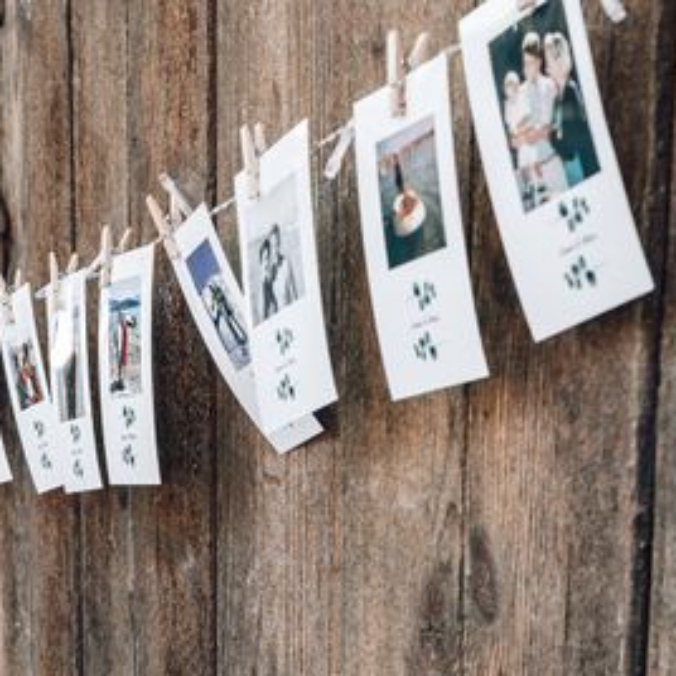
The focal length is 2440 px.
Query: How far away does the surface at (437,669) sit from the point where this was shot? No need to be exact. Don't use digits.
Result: one hundred fourteen centimetres
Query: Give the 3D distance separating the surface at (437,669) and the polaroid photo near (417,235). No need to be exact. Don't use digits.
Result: twenty-one centimetres
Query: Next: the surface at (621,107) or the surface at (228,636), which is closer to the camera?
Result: the surface at (621,107)
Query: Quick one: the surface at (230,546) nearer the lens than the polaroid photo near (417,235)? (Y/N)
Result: N
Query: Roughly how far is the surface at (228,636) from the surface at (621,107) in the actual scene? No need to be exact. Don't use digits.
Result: forty-five centimetres
